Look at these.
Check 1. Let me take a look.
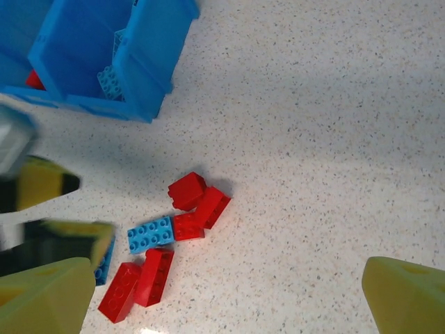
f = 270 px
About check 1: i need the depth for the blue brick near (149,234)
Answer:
about 34 centimetres
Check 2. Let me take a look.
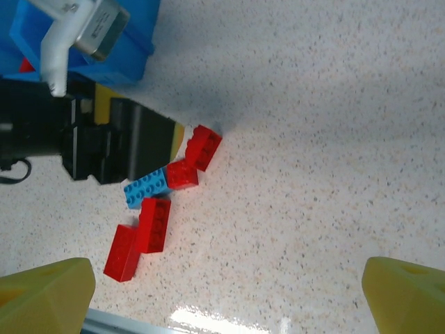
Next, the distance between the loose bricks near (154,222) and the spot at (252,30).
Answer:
about 27 centimetres
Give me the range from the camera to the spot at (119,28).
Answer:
about 20 centimetres
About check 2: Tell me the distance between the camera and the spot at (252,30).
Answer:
about 35 centimetres
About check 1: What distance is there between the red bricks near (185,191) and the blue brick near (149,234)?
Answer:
about 7 centimetres
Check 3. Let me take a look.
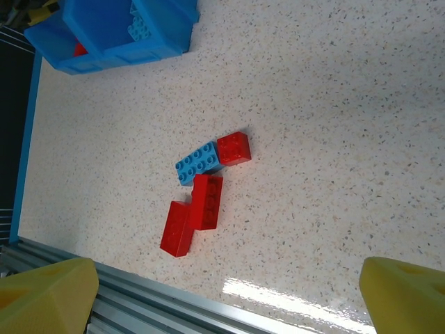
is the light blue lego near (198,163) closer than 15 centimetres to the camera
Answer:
no
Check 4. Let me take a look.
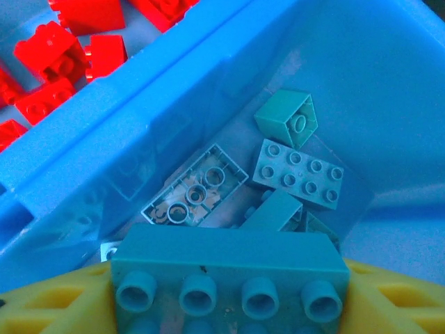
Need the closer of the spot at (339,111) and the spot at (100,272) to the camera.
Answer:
the spot at (100,272)
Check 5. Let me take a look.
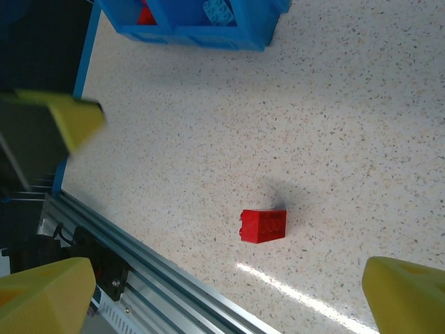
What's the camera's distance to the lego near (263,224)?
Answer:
about 28 centimetres
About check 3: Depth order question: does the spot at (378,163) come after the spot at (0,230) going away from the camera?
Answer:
no
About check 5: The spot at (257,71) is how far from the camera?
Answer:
about 36 centimetres
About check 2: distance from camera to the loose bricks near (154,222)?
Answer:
about 32 centimetres
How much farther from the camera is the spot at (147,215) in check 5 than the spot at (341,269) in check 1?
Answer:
18 centimetres
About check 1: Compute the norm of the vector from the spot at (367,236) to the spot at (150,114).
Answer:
about 31 centimetres
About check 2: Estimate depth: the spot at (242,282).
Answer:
about 29 centimetres
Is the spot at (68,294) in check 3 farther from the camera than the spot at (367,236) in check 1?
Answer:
no
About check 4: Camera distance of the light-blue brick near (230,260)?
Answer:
about 7 centimetres
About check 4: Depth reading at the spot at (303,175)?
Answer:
about 19 centimetres
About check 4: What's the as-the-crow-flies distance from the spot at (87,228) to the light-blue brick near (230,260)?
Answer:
about 7 centimetres
